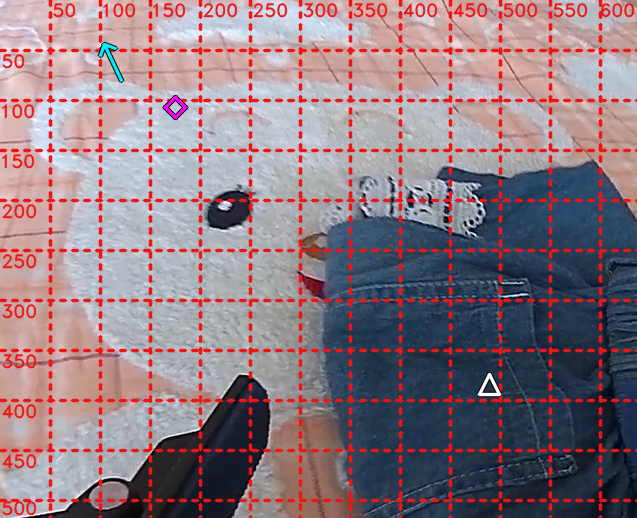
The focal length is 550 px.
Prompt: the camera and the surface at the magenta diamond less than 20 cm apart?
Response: No

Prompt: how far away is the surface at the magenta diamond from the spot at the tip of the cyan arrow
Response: 12.4 cm

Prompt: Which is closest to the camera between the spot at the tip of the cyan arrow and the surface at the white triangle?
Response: The surface at the white triangle

